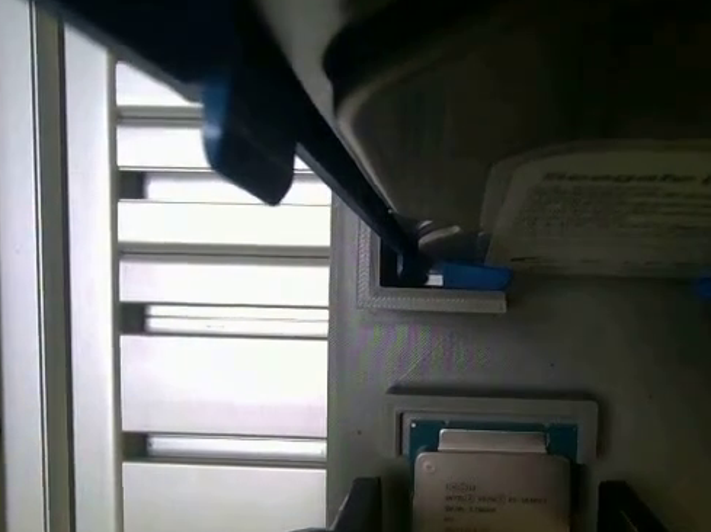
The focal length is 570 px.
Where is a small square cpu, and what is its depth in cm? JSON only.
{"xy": [493, 487], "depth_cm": 15.2}
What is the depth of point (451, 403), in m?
0.15
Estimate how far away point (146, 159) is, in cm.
17.0
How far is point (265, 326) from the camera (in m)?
0.17
